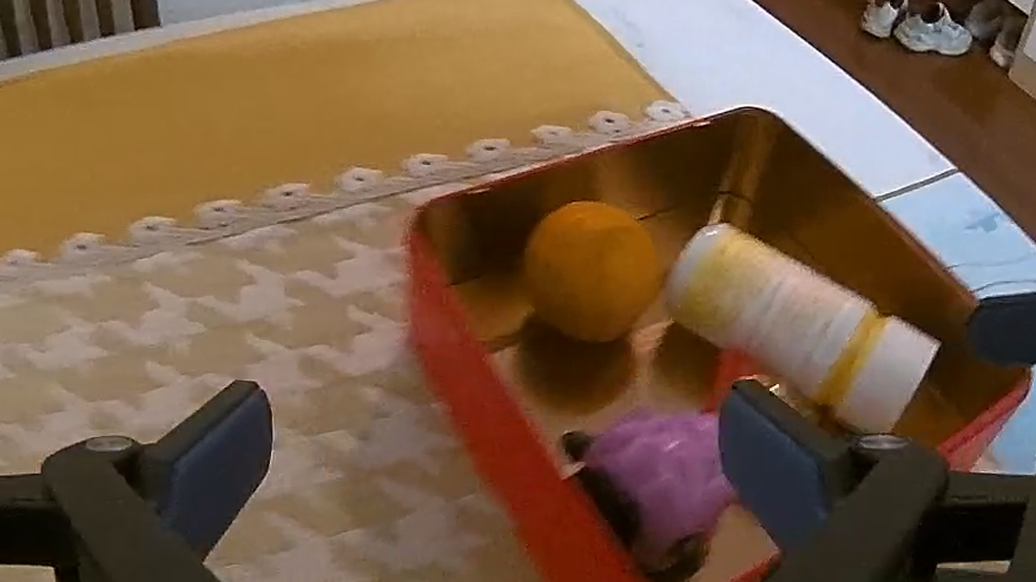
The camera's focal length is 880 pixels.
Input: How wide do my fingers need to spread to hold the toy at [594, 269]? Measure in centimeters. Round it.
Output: 5 centimeters.
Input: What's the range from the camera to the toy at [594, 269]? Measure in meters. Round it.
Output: 0.32 meters.
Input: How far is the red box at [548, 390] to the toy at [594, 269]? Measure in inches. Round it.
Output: 2 inches.
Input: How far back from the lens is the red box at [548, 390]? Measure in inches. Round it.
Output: 13 inches.
